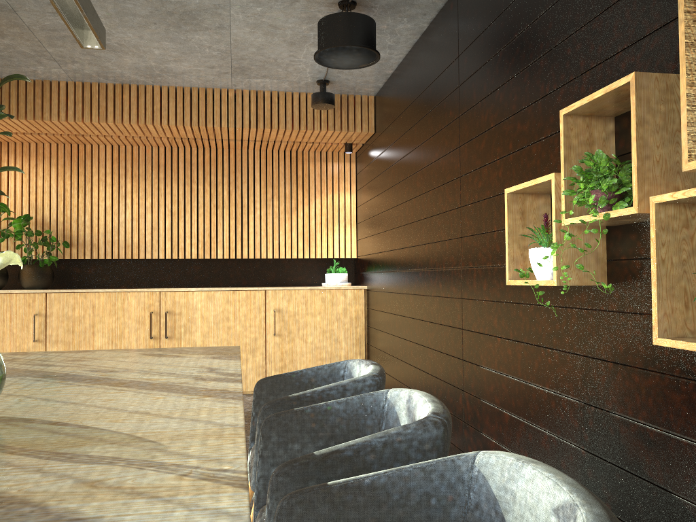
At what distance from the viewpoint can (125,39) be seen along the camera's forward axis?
5309 millimetres

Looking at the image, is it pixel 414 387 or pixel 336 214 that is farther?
pixel 336 214

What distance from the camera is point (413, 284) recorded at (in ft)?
18.1

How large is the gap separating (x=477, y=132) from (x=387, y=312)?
2.83 metres

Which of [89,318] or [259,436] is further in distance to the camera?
[89,318]

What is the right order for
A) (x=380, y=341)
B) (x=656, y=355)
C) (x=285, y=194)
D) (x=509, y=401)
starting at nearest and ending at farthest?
(x=656, y=355)
(x=509, y=401)
(x=380, y=341)
(x=285, y=194)

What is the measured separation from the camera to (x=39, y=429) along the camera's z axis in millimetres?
1797

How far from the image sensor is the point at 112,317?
22.7 ft

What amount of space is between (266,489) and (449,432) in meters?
0.83

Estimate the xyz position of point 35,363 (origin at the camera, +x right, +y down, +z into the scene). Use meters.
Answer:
(-1.67, 0.55, 3.21)

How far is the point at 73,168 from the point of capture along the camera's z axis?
7.47 m

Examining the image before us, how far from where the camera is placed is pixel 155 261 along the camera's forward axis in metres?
7.81

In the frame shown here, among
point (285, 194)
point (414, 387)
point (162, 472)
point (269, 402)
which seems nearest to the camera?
point (162, 472)

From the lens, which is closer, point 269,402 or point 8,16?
point 269,402

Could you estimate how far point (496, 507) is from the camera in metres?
1.45

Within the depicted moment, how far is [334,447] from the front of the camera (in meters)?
1.82

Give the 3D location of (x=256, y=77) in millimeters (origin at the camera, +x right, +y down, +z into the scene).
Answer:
(-965, -1933, 6362)

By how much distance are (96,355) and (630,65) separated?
315 cm

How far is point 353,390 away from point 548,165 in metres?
1.53

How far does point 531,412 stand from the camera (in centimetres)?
333

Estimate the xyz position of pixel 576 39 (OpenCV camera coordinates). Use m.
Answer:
(1.09, -1.06, 2.88)

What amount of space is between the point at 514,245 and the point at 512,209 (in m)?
0.18

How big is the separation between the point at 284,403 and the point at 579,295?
147cm
